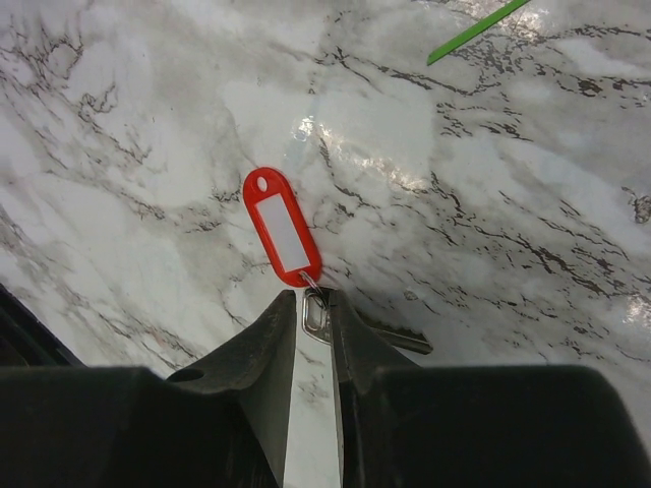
Q1. What distance separates the point at (402,316) from the point at (635,129)?
A. 0.09 m B. 0.16 m C. 0.02 m D. 0.05 m
A1. A

Q2. How much distance lies between the point at (35,116) and the point at (383,63), point to point?
A. 0.20 m B. 0.54 m C. 0.33 m D. 0.88 m
A2. A

Q3. Is the point at (635,129) further away from the camera than the point at (383,63)?
A. No B. Yes
A3. A

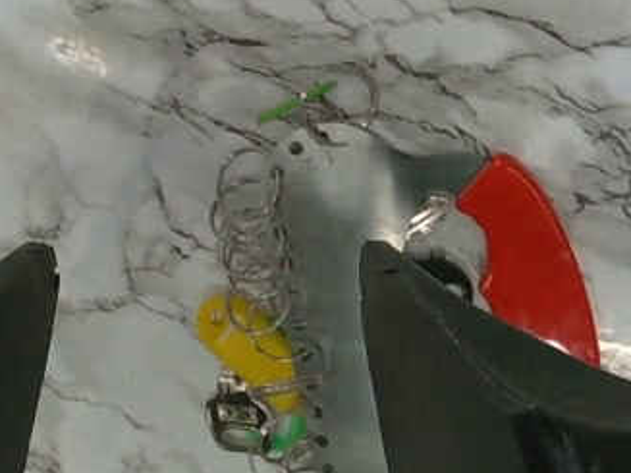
Q4. What distance separates the point at (35,207) from the point at (363,58)?
A. 0.13 m B. 0.06 m C. 0.03 m
A4. A

Q5. How much distance lies between the point at (136,257) and the point at (411,8), point to point?
A. 0.22 m B. 0.12 m C. 0.39 m D. 0.07 m
A5. B

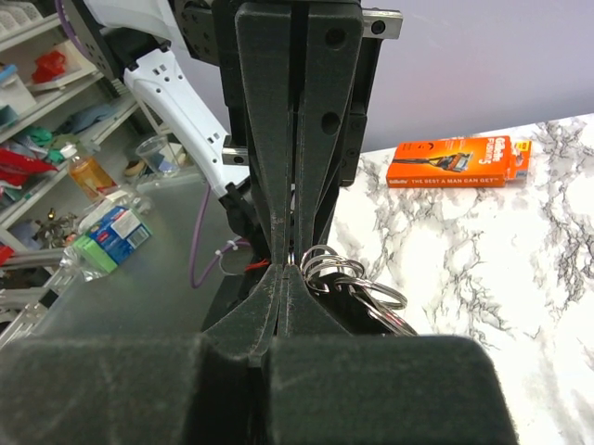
Q6. What distance separates the point at (68,88) from the point at (176,256)?
A. 1.28 m B. 1.95 m
A6. B

Q7. How much distance lies between the point at (570,229) and the point at (467,414), point to point?
A. 0.52 m B. 1.05 m C. 2.14 m D. 0.26 m
A7. A

